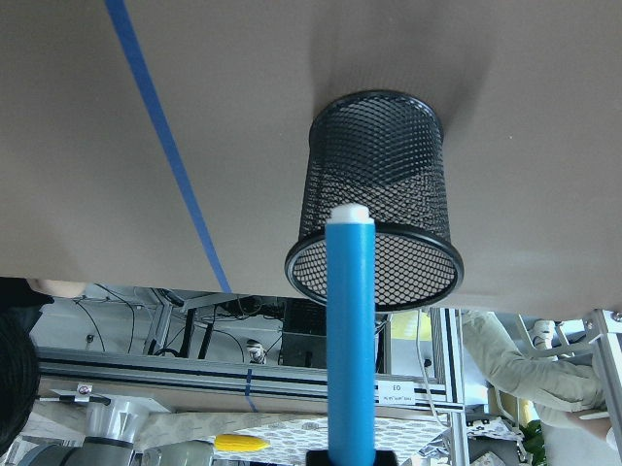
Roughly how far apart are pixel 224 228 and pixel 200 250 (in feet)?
0.165

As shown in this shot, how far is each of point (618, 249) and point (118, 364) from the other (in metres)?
1.016

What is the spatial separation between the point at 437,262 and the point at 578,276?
229 mm

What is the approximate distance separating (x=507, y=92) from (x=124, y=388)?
1053mm

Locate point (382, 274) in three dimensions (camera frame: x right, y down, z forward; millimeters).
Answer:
(42, 26, 267)

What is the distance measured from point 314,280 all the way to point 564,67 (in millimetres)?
169

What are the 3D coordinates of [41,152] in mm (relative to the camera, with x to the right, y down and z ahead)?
(-193, -56, 320)

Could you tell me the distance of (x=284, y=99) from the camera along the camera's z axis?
0.851ft

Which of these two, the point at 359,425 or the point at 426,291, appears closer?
the point at 359,425

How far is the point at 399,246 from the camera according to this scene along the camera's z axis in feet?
0.846

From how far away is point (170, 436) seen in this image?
114.9cm

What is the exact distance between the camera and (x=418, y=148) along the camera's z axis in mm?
234

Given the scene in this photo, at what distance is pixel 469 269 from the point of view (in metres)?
0.401

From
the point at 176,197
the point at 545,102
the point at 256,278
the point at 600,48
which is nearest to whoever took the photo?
the point at 600,48

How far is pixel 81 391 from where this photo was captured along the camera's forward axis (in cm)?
103.8

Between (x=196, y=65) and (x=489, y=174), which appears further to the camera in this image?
(x=489, y=174)

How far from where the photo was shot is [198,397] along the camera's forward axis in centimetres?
105.6

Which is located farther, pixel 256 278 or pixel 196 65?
pixel 256 278

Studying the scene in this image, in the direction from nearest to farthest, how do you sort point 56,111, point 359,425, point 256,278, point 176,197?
point 359,425, point 56,111, point 176,197, point 256,278

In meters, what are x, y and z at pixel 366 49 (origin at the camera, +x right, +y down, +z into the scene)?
(0.028, -0.092, 0.228)

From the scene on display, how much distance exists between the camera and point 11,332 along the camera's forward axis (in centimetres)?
71.4

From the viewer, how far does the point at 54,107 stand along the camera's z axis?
0.281 metres

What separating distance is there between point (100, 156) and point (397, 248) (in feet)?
0.708
